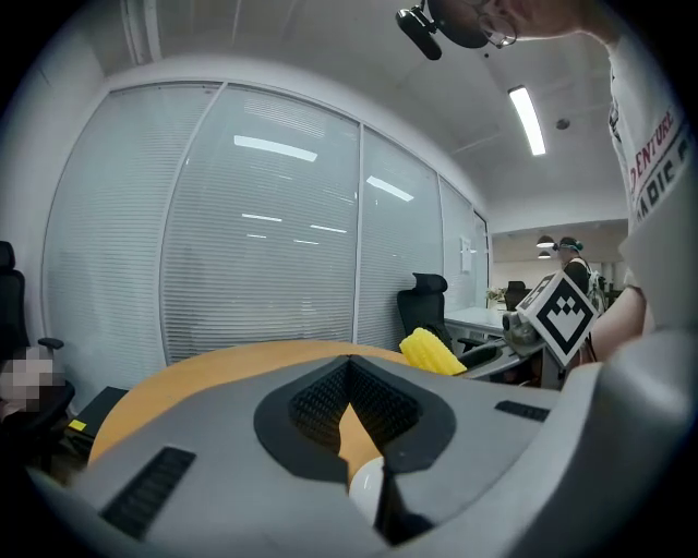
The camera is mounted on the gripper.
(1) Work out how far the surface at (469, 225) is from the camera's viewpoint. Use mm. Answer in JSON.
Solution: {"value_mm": 1999}
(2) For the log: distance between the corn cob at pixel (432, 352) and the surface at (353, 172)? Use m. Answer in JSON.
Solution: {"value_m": 1.156}
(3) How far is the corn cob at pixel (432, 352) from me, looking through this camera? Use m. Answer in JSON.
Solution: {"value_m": 0.173}
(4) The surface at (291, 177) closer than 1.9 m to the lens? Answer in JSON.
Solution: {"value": true}
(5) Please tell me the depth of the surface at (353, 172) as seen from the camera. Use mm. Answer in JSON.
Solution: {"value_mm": 1009}
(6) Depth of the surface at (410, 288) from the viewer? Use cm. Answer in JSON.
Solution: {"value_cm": 127.1}
